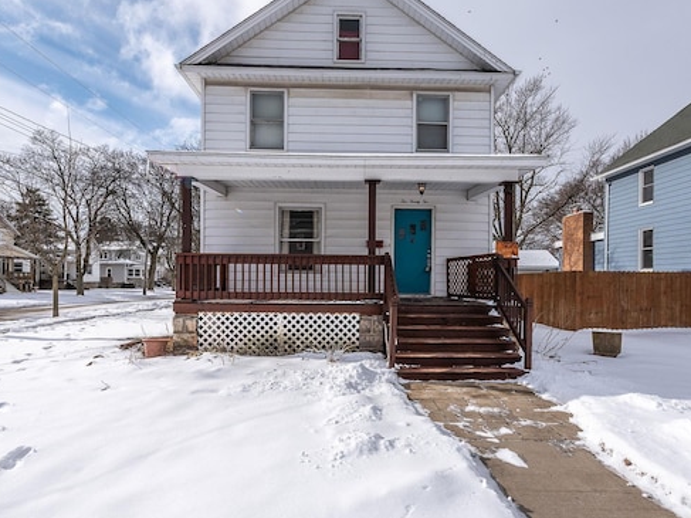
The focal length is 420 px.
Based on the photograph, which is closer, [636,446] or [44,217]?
[636,446]

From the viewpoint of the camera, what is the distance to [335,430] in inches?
149

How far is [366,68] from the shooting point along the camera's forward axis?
989 centimetres

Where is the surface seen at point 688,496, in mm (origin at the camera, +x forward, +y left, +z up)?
(2865, -2339, -1621)

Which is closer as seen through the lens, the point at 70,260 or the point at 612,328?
the point at 612,328

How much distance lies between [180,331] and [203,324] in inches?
16.2

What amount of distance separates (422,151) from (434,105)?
1136 millimetres

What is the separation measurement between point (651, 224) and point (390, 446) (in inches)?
632

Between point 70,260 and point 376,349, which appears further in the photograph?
point 70,260

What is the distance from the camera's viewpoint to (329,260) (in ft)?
24.9

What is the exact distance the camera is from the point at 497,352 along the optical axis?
6695mm

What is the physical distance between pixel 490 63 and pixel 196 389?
9401 mm

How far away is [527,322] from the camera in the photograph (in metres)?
6.39

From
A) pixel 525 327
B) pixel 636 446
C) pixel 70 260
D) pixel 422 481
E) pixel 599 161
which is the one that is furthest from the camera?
pixel 70 260

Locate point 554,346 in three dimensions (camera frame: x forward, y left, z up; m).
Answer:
(8.37, -4.11, -1.76)

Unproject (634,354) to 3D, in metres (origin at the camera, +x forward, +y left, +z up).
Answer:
(7.86, -5.34, -1.77)

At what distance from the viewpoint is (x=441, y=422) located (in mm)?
4277

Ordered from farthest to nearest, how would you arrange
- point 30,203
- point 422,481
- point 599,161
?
point 30,203, point 599,161, point 422,481

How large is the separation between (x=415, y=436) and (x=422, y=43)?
9.43 meters

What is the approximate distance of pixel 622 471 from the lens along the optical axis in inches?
130

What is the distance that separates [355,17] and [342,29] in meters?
0.39

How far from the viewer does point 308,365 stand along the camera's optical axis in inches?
246

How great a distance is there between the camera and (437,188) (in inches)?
373
